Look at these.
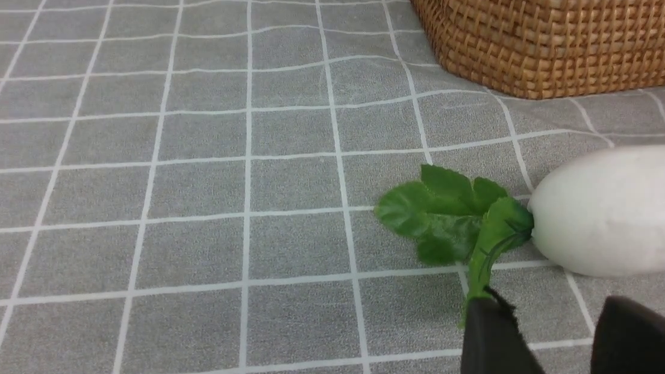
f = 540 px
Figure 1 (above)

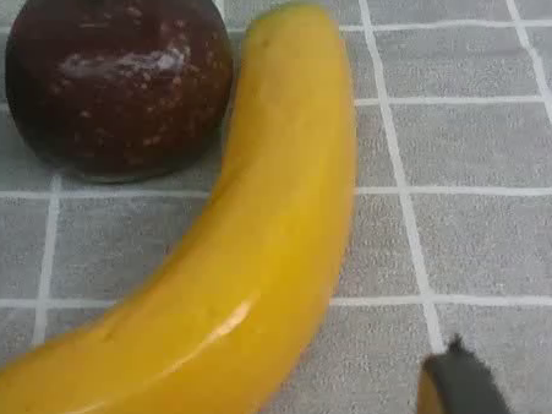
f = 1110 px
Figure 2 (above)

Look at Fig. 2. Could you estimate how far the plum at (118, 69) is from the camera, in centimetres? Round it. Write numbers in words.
twenty-nine centimetres
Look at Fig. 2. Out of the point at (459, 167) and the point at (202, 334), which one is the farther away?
the point at (459, 167)
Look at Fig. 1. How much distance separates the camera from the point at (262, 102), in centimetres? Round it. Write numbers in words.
thirty-three centimetres
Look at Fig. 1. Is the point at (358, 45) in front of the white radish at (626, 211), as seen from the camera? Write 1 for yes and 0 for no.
0
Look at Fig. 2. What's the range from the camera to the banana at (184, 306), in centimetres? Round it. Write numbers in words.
twenty-four centimetres
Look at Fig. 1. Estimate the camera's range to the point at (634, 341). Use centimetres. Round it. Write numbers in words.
ten centimetres
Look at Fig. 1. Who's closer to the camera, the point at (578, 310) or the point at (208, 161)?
the point at (578, 310)
